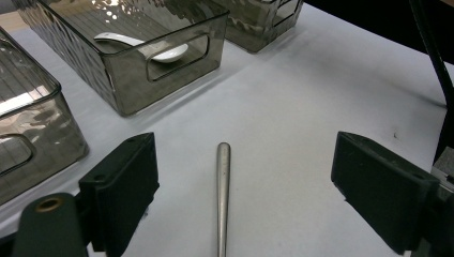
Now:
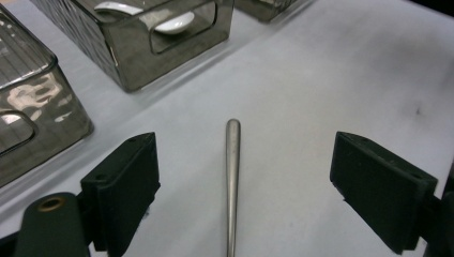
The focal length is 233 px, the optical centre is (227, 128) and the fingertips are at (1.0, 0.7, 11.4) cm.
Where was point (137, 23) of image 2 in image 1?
[136, 53]
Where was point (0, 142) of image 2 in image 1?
out of view
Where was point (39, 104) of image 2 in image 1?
[39, 128]
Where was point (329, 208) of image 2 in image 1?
[315, 228]
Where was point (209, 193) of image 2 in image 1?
[200, 213]
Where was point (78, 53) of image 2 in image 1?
[77, 78]
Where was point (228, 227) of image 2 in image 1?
[218, 247]
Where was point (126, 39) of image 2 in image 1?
[125, 67]
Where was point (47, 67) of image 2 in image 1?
[51, 94]
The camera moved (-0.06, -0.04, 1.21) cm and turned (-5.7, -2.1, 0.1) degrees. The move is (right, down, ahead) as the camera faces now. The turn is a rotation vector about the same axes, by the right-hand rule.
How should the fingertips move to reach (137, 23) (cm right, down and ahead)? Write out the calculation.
Match in image 1: (136, 53)
Lens distortion: small
Without the rotation = (136, 53) rotated by (5.7, 2.1, -0.1) degrees = (142, 28)
Parallax in x = 142 - 137 = 5 px, too small to triangulate
Depth by eye ≈ 18.2 cm
Right of the camera = (x - centre x) × depth / focal length = (137 - 227) × 18.2 / 233 = -7.0 cm
Down from the camera = (y - centre y) × depth / focal length = (23 - 128) × 18.2 / 233 = -8.2 cm
From the fingertips = (right, down, depth) - fingertips = (-7.0, -8.2, 18.2) - (1.0, 0.7, 11.4) = (-8.0, -8.9, 6.8) cm
Is that point where the fingertips would close? no
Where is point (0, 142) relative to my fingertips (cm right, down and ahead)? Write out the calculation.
Match in image 1: out of view, so can't triangulate
Depth by eye ≈ 14.6 cm
Right of the camera = (x - centre x) × depth / focal length = (0 - 227) × 14.6 / 233 = -14.2 cm
Down from the camera = (y - centre y) × depth / focal length = (142 - 128) × 14.6 / 233 = 0.9 cm
From the fingertips = (right, down, depth) - fingertips = (-14.2, 0.9, 14.6) - (1.0, 0.7, 11.4) = (-15.2, 0.2, 3.2) cm
Is that point where the fingertips would close? no
